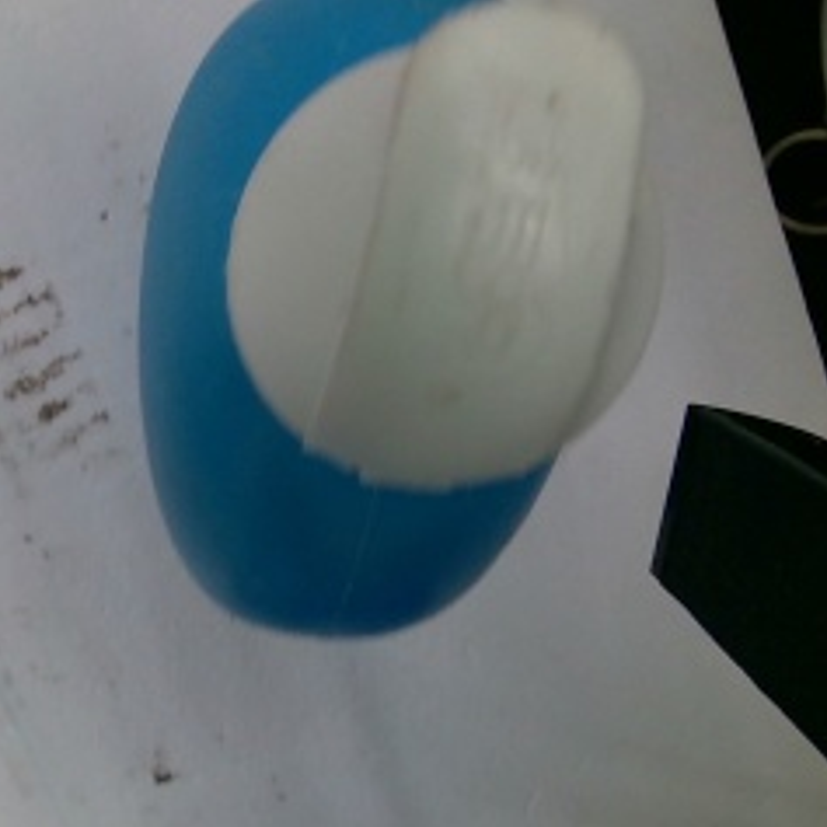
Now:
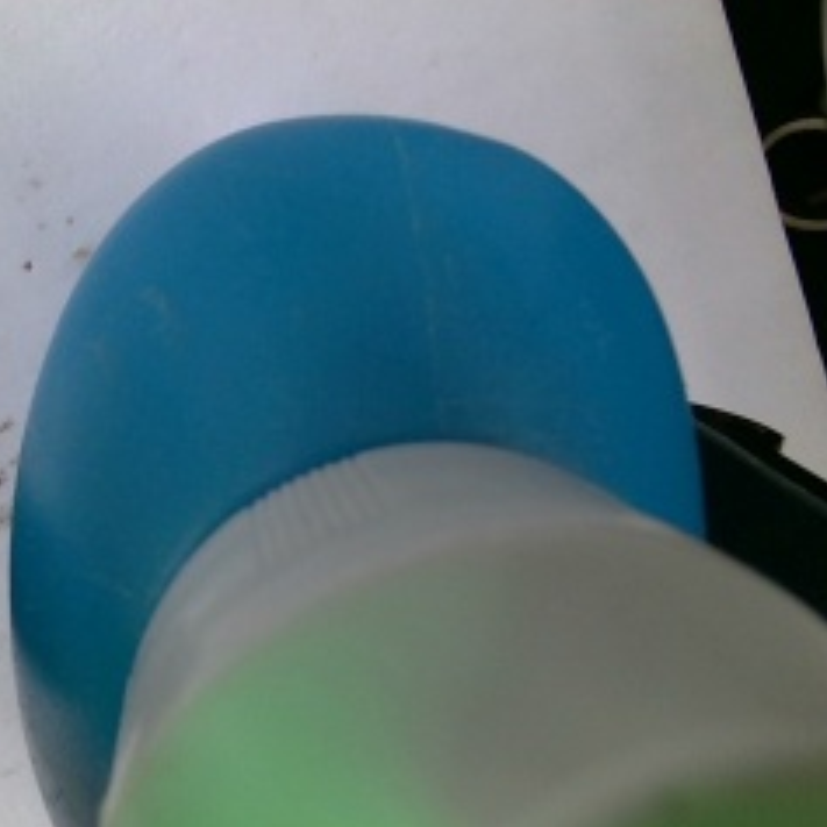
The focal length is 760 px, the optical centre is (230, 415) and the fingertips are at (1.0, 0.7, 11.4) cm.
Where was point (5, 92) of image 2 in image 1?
[94, 67]
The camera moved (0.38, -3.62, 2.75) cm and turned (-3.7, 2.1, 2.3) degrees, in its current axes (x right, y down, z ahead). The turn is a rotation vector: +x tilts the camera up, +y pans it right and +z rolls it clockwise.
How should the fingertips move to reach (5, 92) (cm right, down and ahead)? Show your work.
In image 1: (94, 67)
Lens distortion: small
Corrected for the turn = (94, 67) rotated by (3.7, -2.1, -2.3) degrees = (45, 9)
Shift in y = 9 - 92 = -83 px
Pixels from centre = 9 - 415 = -406 px
Depth = (focal length * move down - pixels from centre * move ahead) / shift = (760 * (-3.62) - (-406) * 2.75) / (-83) = (-2751.2 - (-1116.5)) / (-83) = -1634.7 / (-83) = 19.7 cm
Right of the camera = (x - centre x) * depth / focal length = (5 - 230) * 19.7 / 760 = -5.8 cm
Down from the camera = (y - centre y) * depth / focal length = (92 - 415) * 19.7 / 760 = -8.4 cm
From the fingertips = (right, down, depth) - fingertips = (-5.8, -8.4, 19.7) - (1.0, 0.7, 11.4) = (-6.8, -9.1, 8.3) cm
Between the fingers? no
